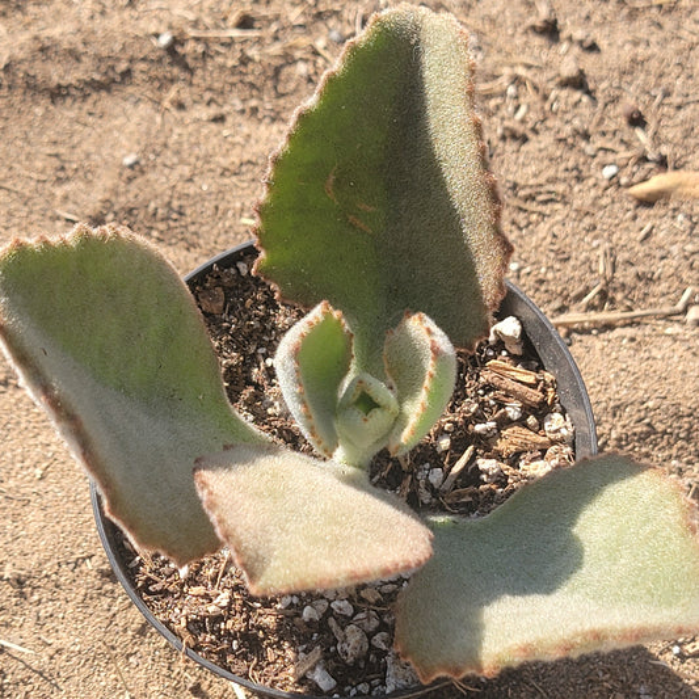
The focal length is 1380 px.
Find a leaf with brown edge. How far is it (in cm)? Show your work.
Pixel: (388, 188)
Edge pixels: (380, 377), (399, 7)
Size in the image = √((399 - 380)² + (377 - 7)²) = 370 px
Actual size ≈ 6.8 cm
Depth = focal length × actual size / size in the image = 1380 × 6.8 / 370 = 25.4 cm
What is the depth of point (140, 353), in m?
0.243
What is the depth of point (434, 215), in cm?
25.4
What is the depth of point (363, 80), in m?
0.245
